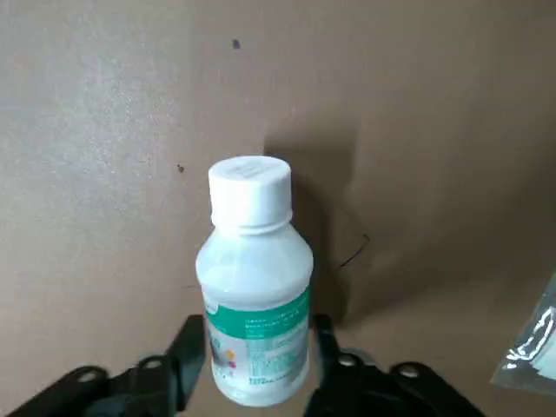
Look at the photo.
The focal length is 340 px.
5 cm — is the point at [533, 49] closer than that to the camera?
No
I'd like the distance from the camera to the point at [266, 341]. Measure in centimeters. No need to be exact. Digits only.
12
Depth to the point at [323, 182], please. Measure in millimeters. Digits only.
137
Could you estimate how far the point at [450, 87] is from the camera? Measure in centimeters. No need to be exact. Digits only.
11
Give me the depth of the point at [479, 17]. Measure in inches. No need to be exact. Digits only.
4
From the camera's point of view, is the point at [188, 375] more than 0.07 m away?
Yes
